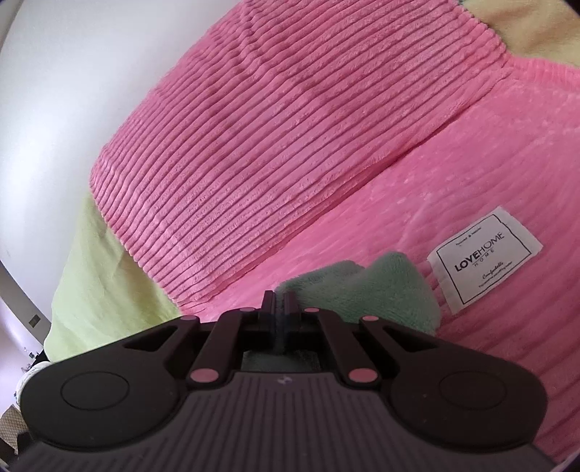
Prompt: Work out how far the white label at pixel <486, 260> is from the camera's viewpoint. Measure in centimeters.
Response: It's roughly 15.6 cm from the lens.

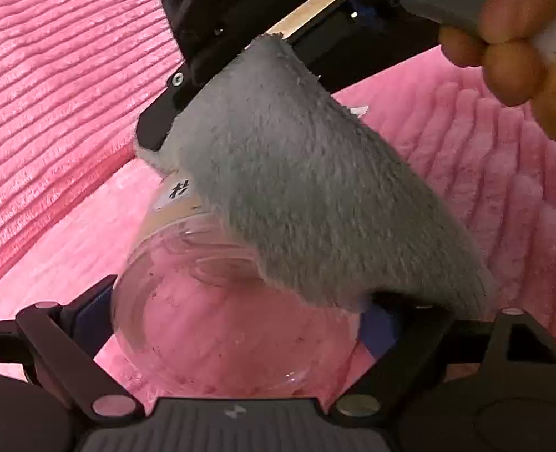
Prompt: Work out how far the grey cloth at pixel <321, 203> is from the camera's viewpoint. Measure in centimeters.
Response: It's roughly 9.8 cm from the lens.

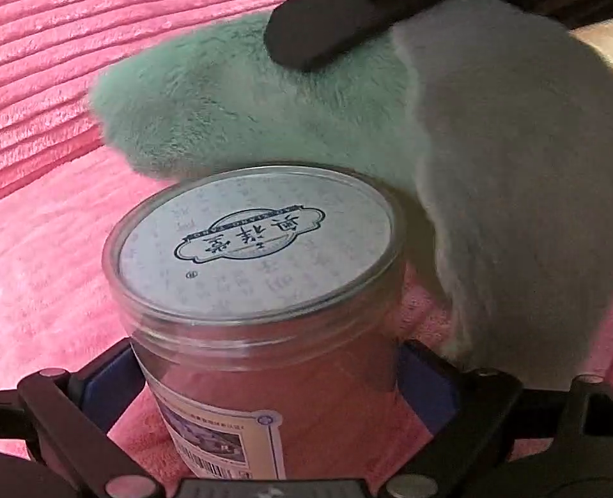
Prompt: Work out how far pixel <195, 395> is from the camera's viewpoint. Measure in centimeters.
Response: It's roughly 10.6 cm from the lens.

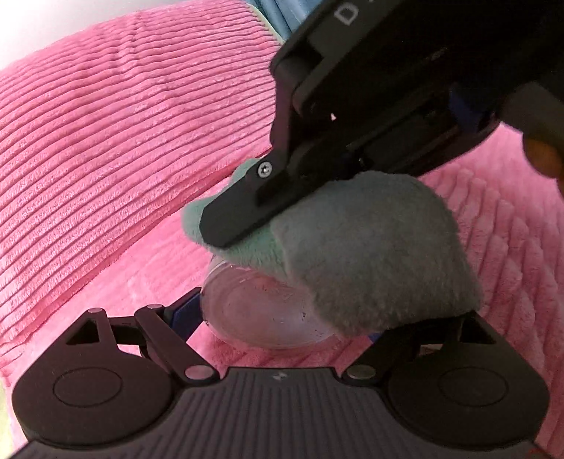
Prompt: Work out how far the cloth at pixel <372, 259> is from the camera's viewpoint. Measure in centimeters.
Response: It's roughly 8.7 cm from the lens.

